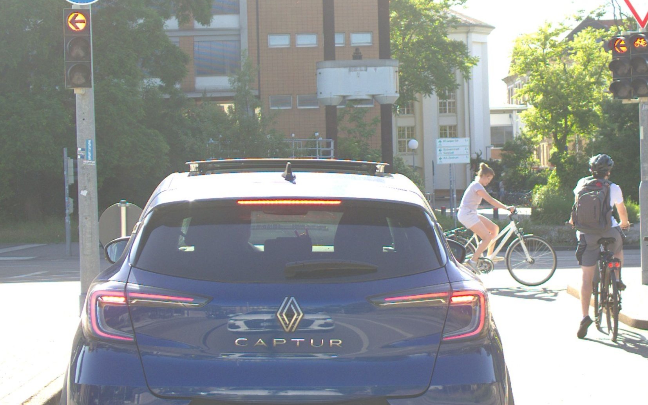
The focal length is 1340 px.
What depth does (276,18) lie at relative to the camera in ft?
261

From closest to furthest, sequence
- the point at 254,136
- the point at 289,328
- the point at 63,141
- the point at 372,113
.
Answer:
1. the point at 289,328
2. the point at 254,136
3. the point at 63,141
4. the point at 372,113

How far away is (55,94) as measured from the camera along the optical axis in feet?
172

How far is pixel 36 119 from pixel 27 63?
2.16 metres

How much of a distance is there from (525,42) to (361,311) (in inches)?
2954

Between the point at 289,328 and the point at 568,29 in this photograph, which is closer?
the point at 289,328

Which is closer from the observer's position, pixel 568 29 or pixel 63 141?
pixel 63 141

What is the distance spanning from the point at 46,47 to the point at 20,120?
2.94 metres

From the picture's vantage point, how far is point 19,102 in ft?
169

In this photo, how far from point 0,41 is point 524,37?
120 ft

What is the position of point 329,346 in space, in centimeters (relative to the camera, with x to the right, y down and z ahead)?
(2, 52, 487)

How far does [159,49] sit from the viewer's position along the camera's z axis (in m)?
54.7

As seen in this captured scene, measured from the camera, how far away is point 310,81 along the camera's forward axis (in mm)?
79501

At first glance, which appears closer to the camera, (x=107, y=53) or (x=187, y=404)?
(x=187, y=404)

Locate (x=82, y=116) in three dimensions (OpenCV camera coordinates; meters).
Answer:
(-9.34, -3.30, 51.91)

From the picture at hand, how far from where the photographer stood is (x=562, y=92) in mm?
76145

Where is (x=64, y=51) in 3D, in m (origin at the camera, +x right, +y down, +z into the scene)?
(-10.29, -5.93, 53.31)

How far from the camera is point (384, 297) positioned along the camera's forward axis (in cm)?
495

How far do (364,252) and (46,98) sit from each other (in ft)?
160

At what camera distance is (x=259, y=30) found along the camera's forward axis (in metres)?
79.4

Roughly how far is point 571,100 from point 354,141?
1706cm

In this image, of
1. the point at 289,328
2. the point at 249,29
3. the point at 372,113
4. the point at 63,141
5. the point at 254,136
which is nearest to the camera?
the point at 289,328

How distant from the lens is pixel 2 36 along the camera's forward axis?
167 ft
